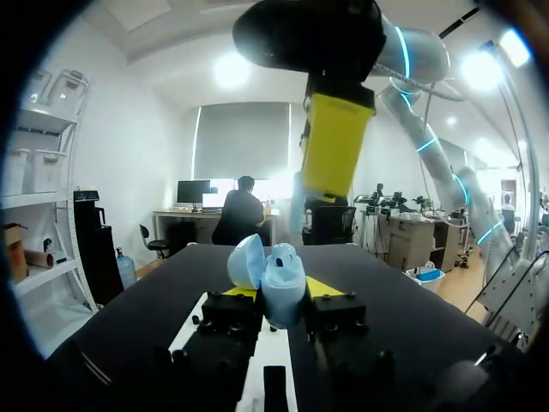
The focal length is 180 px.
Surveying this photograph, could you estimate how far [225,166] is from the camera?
2.681 metres

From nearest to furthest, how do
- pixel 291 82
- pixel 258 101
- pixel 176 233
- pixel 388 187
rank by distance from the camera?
pixel 291 82 → pixel 176 233 → pixel 258 101 → pixel 388 187

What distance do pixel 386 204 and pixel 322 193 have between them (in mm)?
2066

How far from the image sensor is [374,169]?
2800mm

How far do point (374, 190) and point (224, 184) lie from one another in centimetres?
249.2

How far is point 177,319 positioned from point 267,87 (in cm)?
276.6

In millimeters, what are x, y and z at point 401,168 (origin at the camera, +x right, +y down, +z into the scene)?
(2209, -772, 2787)

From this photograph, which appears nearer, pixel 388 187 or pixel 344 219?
pixel 344 219

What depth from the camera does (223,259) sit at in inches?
20.91

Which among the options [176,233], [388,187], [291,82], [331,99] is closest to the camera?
[331,99]

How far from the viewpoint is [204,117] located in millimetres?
2580

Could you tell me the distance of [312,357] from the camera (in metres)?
0.167

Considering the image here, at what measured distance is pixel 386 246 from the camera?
185.1 cm

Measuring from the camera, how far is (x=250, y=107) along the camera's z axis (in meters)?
2.614

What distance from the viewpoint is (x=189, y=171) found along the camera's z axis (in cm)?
264.6

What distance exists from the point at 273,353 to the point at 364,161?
3.148 meters

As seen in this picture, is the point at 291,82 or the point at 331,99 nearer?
the point at 331,99

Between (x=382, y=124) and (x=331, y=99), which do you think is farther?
(x=382, y=124)

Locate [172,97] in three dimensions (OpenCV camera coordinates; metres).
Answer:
(-1.701, -1.744, 2.005)

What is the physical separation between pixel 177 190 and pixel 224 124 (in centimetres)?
132.7

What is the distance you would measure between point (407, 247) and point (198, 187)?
2.771 m

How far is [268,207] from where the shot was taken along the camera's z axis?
2.306m

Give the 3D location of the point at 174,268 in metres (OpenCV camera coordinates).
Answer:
(-0.304, 0.163, 0.423)
